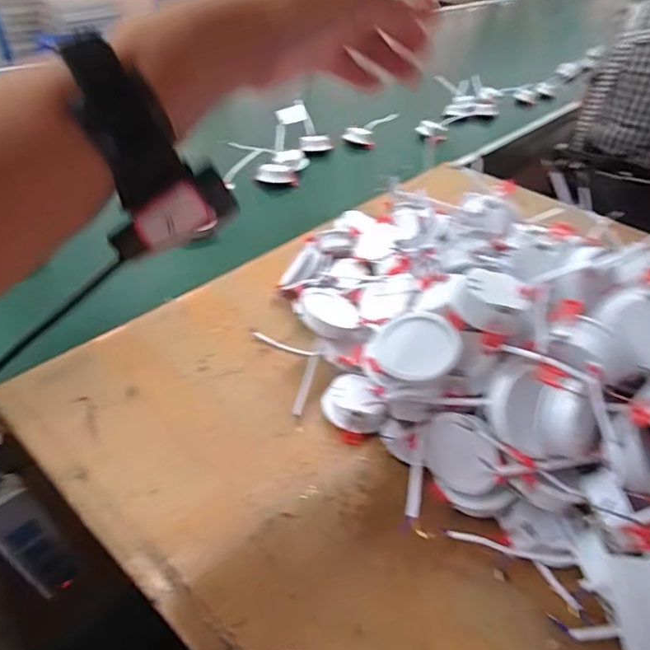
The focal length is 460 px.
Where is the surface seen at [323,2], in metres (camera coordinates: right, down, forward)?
(0.000, -0.162, 0.252)

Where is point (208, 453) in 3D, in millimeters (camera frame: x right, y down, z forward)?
(-116, 129, 456)

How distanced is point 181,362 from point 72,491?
0.591 ft

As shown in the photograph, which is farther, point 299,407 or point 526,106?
point 526,106

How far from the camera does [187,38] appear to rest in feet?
0.750

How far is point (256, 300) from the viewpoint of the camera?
63.8 cm

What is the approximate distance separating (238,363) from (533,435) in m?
0.338

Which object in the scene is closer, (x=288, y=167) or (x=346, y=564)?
(x=346, y=564)

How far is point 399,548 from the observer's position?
38.3 cm

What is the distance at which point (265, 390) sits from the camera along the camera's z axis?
0.523 meters

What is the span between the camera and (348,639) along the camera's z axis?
333mm

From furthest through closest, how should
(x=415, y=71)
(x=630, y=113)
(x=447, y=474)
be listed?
(x=630, y=113) → (x=447, y=474) → (x=415, y=71)

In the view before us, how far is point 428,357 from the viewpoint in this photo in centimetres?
39.7

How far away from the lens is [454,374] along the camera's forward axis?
15.81 inches

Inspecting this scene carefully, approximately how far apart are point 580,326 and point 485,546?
0.196 m

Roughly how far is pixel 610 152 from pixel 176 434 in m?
1.186

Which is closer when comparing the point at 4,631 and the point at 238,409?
the point at 238,409

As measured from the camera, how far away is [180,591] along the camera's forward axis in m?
0.357

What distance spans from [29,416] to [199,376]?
0.175 m

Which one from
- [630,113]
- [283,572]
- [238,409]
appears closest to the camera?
[283,572]

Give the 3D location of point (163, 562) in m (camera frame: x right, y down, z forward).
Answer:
(-0.135, 0.198, 0.374)

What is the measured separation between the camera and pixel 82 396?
505 mm

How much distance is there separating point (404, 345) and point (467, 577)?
201mm
